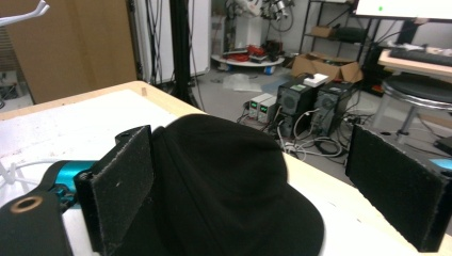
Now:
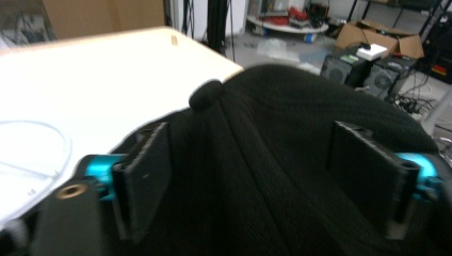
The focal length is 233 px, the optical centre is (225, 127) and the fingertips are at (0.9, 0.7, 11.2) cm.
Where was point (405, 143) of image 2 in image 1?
[259, 147]
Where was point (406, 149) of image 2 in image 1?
[259, 150]
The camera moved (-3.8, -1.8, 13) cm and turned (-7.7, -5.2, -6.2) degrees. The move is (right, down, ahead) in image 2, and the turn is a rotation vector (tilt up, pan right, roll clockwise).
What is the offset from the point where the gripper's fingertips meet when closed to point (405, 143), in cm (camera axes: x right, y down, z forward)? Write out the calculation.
In image 1: (259, 147)
Lens distortion: small
Without the rotation = (259, 147) rotated by (7.7, 5.2, 6.2) degrees = (280, 121)
Disparity in x = 280 - 405 = -125 px
Pixels from centre = 280 - 225 = 55 px
Depth = (focal length · move right - pixels from centre · move ahead) / disparity = (233 · (-3.8) - 55 · 13) / (-125) = (-885.4 - 715) / (-125) = -1600.4 / (-125) = 12.8 cm
Right of the camera = (x - centre x) · depth / focal length = (405 - 225) · 12.8 / 233 = 9.9 cm
Down from the camera = (y - centre y) · depth / focal length = (143 - 127) · 12.8 / 233 = 0.9 cm
Offset = (right, down, depth) - fingertips = (9.9, 0.9, 12.8) - (0.9, 0.7, 11.2) = (9.0, 0.2, 1.6) cm
Between the fingers? no
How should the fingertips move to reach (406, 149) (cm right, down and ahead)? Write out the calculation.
In image 1: (259, 150)
Lens distortion: small
Without the rotation = (259, 150) rotated by (7.7, 5.2, 6.2) degrees = (280, 124)
Disparity in x = 280 - 406 = -126 px
Pixels from centre = 280 - 225 = 55 px
Depth = (focal length · move right - pixels from centre · move ahead) / disparity = (233 · (-3.8) - 55 · 13) / (-126) = (-885.4 - 715) / (-126) = -1600.4 / (-126) = 12.7 cm
Right of the camera = (x - centre x) · depth / focal length = (406 - 225) · 12.7 / 233 = 9.9 cm
Down from the camera = (y - centre y) · depth / focal length = (149 - 127) · 12.7 / 233 = 1.2 cm
Offset = (right, down, depth) - fingertips = (9.9, 1.2, 12.7) - (0.9, 0.7, 11.2) = (9.0, 0.5, 1.5) cm
Between the fingers? no
